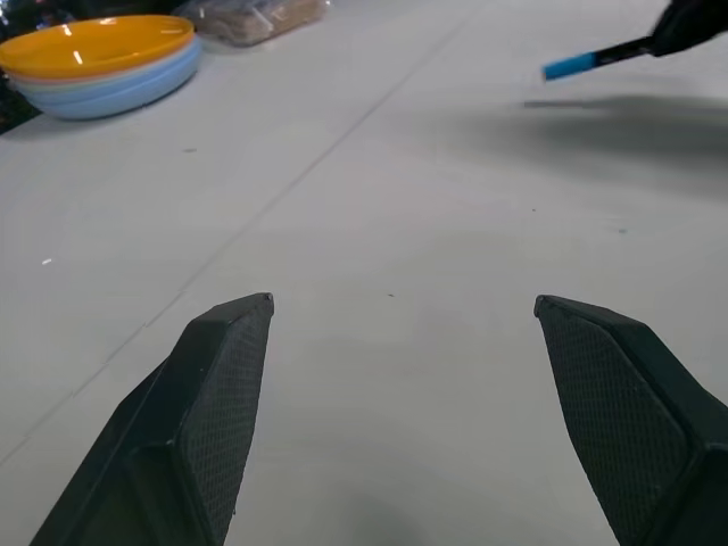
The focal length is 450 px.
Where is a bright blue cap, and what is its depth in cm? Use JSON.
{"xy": [582, 63], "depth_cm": 30.2}
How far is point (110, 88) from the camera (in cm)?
42.4
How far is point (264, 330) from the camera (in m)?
0.098
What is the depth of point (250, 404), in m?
0.086
